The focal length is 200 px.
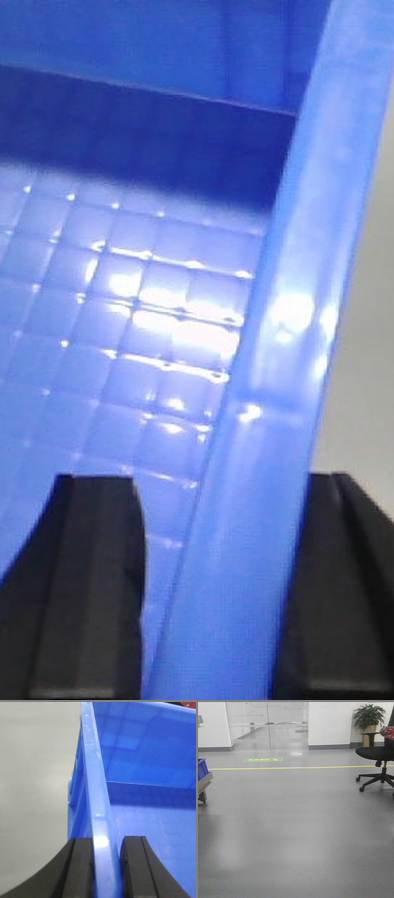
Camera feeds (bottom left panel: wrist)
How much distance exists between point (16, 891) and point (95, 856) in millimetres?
41

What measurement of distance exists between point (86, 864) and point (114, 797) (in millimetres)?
284

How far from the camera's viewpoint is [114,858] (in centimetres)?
9.9

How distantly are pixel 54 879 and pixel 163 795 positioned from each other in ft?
1.175

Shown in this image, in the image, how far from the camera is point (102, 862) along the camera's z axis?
9.7cm

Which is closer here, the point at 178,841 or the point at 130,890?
the point at 130,890

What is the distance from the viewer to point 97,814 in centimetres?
10.6

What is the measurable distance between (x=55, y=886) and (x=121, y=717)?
0.263 m

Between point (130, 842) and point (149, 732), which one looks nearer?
point (130, 842)

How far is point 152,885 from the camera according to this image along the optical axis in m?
0.072

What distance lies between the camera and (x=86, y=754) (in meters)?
0.158

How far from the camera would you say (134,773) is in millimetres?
374

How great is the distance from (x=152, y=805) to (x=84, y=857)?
0.306 meters

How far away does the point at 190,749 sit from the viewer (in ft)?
1.112

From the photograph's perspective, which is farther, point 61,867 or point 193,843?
point 193,843

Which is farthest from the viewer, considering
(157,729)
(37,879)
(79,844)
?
(157,729)

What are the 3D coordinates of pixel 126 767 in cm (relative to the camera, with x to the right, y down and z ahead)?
(5.2, -5.9, 35.9)

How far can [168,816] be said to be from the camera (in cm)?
36.7

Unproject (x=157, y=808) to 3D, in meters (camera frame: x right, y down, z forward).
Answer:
(0.111, 0.016, 0.372)

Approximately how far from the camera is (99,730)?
0.304m

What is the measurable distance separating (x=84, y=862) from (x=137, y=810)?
283mm

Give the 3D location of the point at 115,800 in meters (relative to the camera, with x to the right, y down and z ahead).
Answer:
(0.032, 0.001, 0.363)

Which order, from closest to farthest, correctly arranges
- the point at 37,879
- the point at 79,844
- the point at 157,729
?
the point at 37,879
the point at 79,844
the point at 157,729
